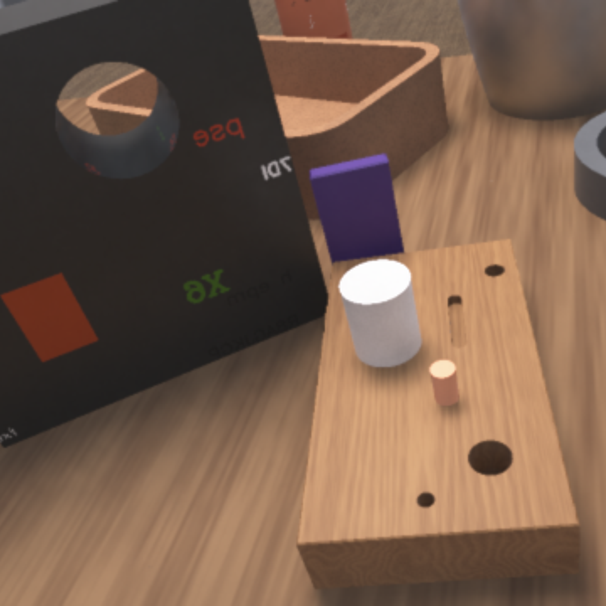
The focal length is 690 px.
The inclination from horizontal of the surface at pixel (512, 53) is 79°.
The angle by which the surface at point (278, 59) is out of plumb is 0°.
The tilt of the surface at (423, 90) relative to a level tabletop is 90°.
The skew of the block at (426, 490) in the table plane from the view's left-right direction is 84°.
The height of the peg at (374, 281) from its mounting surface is 3cm.
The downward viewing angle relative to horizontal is 36°.
